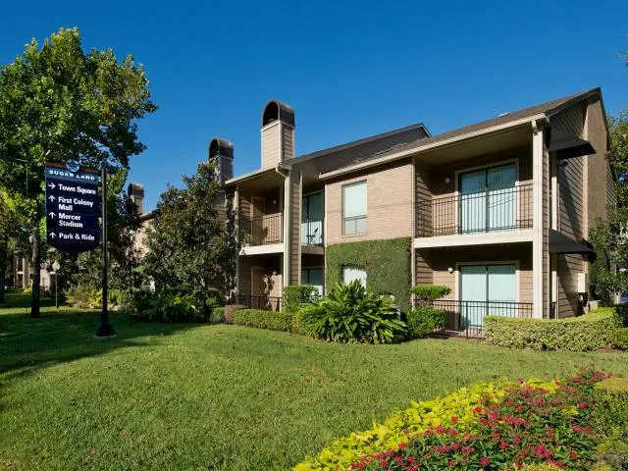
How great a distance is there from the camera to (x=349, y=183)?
609 inches

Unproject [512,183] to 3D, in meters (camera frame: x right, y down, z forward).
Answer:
(6.26, -1.62, 12.60)

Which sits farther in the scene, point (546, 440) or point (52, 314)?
point (52, 314)

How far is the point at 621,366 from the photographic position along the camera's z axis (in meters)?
7.72

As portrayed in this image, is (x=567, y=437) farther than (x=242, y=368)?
No

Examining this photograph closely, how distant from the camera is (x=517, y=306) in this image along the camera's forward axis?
38.8ft

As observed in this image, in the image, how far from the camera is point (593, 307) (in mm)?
14945

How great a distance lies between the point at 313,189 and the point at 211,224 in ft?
15.1

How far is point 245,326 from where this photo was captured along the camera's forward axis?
13.9 meters

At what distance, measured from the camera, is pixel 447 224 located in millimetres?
13883

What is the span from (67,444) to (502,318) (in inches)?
378

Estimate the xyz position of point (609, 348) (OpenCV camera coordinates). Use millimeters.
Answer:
(7250, 2777, 9797)

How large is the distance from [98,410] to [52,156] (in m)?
15.1

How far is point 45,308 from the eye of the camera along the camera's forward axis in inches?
859

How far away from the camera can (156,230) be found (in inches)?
661

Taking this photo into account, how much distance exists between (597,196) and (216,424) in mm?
17816

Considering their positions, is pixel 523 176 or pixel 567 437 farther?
pixel 523 176

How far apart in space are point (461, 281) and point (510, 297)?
1631 millimetres

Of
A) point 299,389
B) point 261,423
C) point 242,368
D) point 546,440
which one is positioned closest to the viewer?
point 546,440

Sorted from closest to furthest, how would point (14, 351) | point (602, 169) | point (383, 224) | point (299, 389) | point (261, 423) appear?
point (261, 423) → point (299, 389) → point (14, 351) → point (383, 224) → point (602, 169)

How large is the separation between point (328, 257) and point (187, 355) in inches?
320

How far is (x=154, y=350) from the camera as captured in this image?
8.98 m

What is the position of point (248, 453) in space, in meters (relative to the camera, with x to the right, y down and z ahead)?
(-0.68, 2.26, 4.14)
